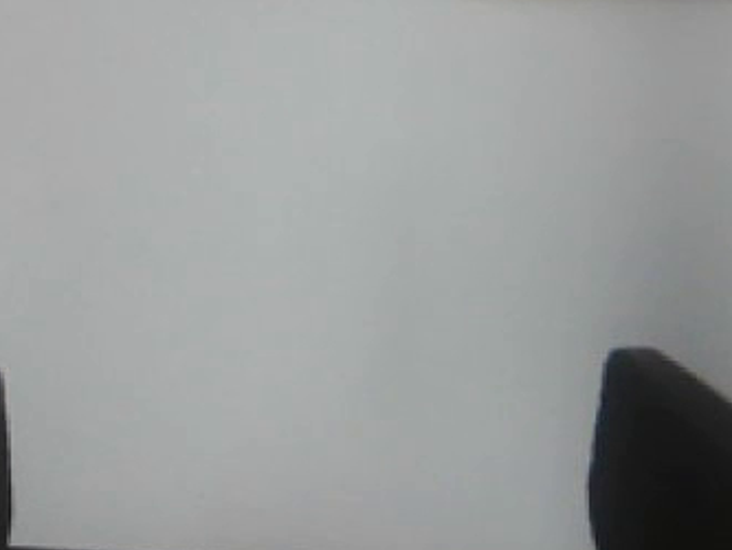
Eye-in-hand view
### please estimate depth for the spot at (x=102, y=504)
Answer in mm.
384

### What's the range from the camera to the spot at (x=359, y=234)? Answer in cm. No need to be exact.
40

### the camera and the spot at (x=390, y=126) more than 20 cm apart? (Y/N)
Y

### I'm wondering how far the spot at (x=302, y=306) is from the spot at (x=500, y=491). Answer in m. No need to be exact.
0.09

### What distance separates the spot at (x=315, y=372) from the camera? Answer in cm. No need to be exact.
40

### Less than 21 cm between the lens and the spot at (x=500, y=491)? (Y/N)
N

